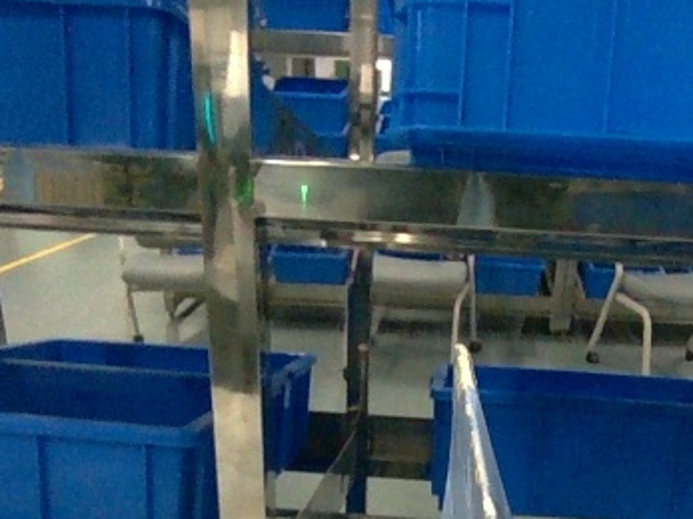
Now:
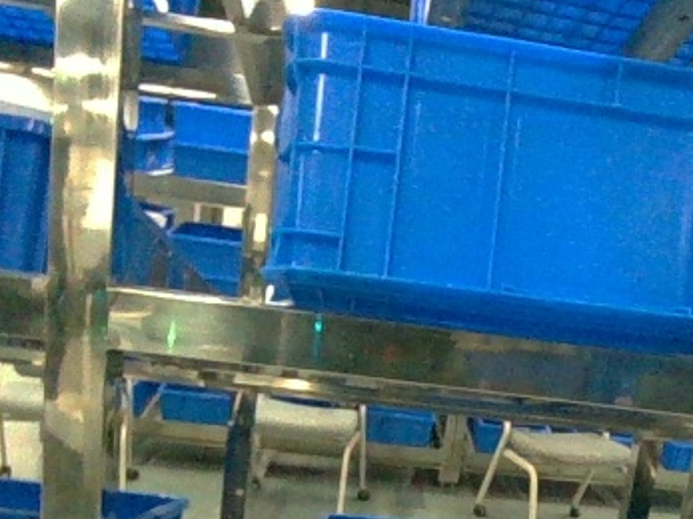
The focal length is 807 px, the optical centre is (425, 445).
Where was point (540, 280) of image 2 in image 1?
[655, 120]
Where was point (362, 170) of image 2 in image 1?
[477, 22]
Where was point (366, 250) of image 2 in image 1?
[485, 104]
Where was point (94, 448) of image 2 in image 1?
[250, 309]
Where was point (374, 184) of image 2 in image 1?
[489, 36]
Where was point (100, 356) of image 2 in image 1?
[249, 224]
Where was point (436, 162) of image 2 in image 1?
[550, 7]
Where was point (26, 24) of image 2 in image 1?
out of view
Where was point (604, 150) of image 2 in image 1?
out of view
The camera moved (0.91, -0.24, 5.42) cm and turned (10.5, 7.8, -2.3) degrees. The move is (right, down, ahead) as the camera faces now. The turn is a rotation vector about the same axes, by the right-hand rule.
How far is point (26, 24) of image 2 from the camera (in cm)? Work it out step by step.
Same point in image 1: out of view, so can't triangulate
Estimated depth ~ 102.6 cm
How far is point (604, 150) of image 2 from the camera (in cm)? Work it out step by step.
Same point in image 1: out of view, so can't triangulate
Estimated depth ~ 50.3 cm
